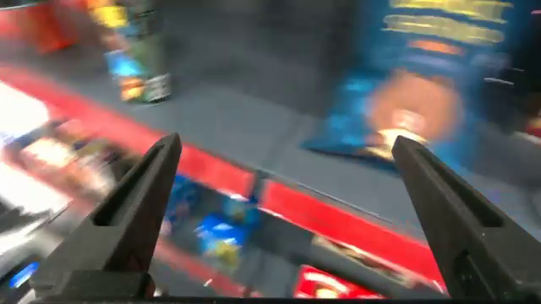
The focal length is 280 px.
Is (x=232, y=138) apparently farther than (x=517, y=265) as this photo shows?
Yes

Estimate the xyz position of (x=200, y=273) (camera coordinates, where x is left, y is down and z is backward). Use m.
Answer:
(0.162, 0.285, -0.654)

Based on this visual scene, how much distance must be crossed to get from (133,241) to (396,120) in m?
0.27

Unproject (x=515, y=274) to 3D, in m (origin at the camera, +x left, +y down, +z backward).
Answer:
(-0.058, 0.029, -0.065)

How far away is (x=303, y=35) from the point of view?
1.605 feet

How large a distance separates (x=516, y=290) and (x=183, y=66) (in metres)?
0.49

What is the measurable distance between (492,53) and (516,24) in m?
0.04

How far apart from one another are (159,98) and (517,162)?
51.1 cm

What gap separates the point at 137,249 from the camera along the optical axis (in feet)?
0.28

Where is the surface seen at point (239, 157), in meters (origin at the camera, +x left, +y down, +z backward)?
(0.037, 0.007, -0.345)

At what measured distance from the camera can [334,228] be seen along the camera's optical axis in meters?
0.32

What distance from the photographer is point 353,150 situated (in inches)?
12.65

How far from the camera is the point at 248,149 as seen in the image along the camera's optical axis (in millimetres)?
356

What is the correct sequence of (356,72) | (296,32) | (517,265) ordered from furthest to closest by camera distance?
(296,32) → (356,72) → (517,265)

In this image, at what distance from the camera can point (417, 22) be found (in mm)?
267

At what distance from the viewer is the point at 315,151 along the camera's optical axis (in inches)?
14.21

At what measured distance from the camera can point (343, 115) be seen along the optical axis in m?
0.32

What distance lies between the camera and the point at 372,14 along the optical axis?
0.984 ft

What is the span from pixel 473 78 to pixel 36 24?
1.990 feet

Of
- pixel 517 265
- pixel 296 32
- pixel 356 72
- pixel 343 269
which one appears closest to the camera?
pixel 517 265

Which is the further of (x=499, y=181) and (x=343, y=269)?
(x=343, y=269)

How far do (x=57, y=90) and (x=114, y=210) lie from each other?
0.42 m

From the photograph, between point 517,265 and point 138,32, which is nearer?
point 517,265
